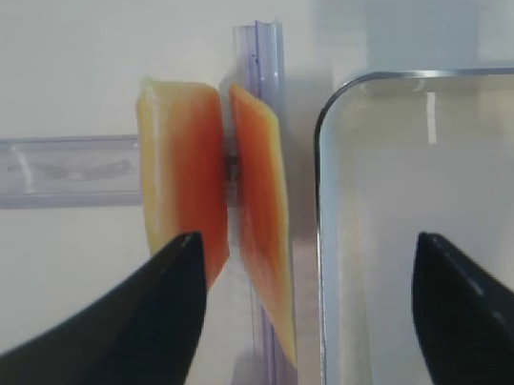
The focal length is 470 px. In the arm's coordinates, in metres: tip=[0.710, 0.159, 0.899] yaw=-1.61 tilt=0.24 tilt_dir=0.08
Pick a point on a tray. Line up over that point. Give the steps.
Tray: pixel (490, 159)
Going straight down, the gripper lands at: (312, 172)
Offset right in the image: about 0.086 m
Offset up in the image: about 0.006 m
Image right, in the arm's axes = (cos(yaw), sin(yaw)) = (cos(-1.61), sin(-1.61)) = (-0.039, -0.999)
Image up, in the arm's axes = (-sin(yaw), cos(yaw)) = (0.999, -0.039)
Move = offset right * image right + offset up * image up = 0.086 * (-0.039, -0.999) + 0.006 * (0.999, -0.039) = (0.003, -0.086) m
Target = tip + move = (0.710, 0.159) + (0.003, -0.086) = (0.713, 0.073) m
Length of the move = sqrt(0.003^2 + (-0.086)^2) = 0.086 m
Lined up before the move (within 0.02 m)? 0.086 >= 0.02, so no
